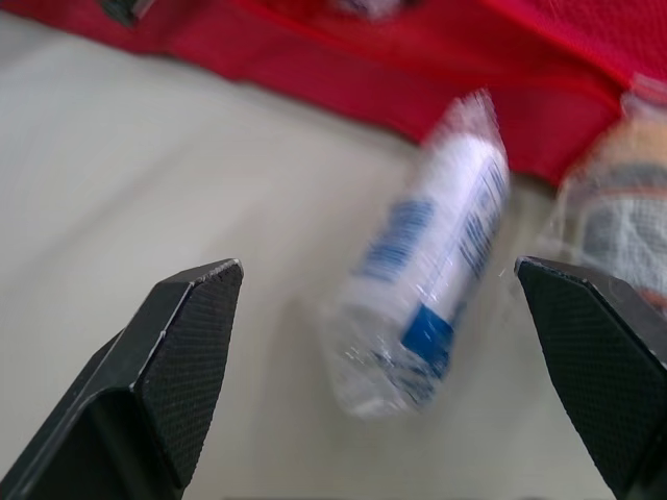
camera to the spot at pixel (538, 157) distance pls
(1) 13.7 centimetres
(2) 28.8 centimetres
(1)
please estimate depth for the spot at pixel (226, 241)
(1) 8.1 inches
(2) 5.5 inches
(2)
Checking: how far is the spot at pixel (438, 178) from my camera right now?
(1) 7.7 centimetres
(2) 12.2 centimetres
(2)
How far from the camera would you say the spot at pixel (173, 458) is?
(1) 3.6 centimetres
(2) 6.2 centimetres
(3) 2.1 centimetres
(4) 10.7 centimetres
(2)
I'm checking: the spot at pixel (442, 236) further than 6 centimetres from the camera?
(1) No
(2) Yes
(2)
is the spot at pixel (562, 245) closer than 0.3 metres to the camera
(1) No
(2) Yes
(2)
